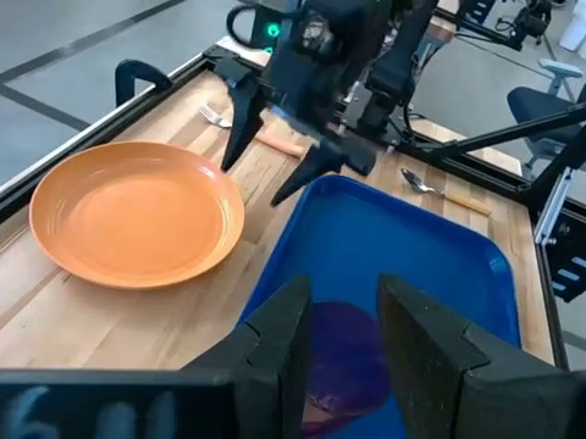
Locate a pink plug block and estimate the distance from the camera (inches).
I can't answer that: there isn't a pink plug block in the photo.
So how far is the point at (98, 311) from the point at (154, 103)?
16.0 inches
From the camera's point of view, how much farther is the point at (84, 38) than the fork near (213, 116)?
71.5 inches
